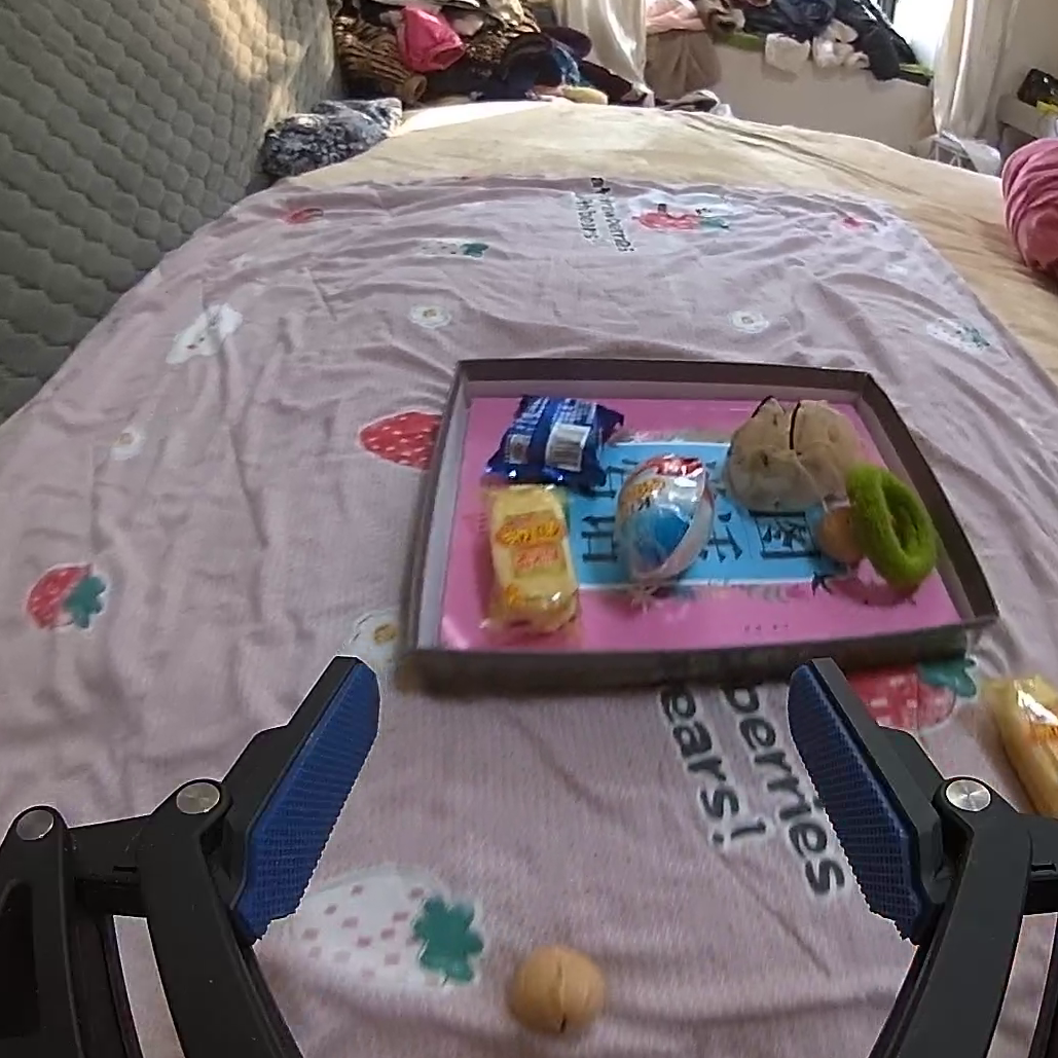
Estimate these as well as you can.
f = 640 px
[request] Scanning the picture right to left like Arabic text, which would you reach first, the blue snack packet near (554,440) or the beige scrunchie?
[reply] the beige scrunchie
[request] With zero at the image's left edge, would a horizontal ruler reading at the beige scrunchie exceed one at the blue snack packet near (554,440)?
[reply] yes
